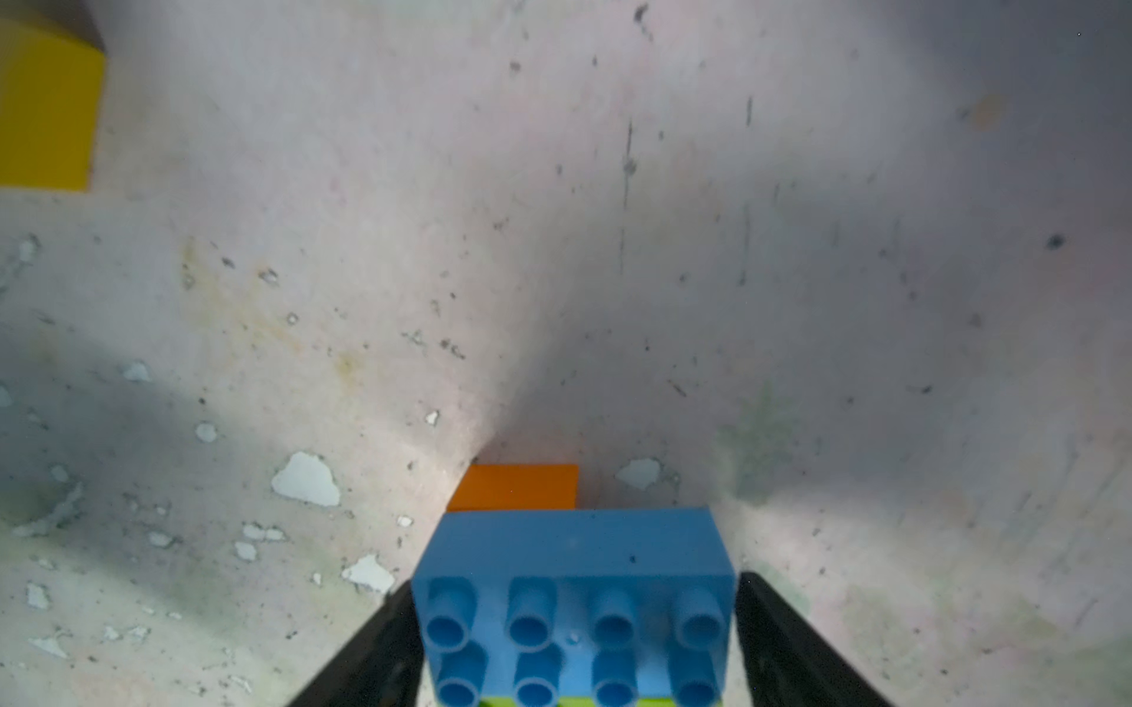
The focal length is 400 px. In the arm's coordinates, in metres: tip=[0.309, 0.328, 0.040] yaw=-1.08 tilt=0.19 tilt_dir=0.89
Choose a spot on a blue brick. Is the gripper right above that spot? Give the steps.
Blue brick: pixel (576, 545)
Spot straight below the gripper: (574, 592)
Error right in the image ≈ 0.000 m
Error up in the image ≈ 0.016 m
Image right, in the arm's axes = (cos(yaw), sin(yaw)) = (cos(-1.08), sin(-1.08)) = (0.471, -0.882)
Image up, in the arm's axes = (-sin(yaw), cos(yaw)) = (0.882, 0.471)
Move = error right × image right + error up × image up = 0.000 × (0.471, -0.882) + 0.016 × (0.882, 0.471) = (0.014, 0.008) m
Target = tip + move = (0.309, 0.328) + (0.014, 0.008) = (0.323, 0.336) m
Distance to move = √(0.014² + 0.008²) = 0.016 m
Lined up (within 0.02 m)? 0.016 < 0.02, so yes
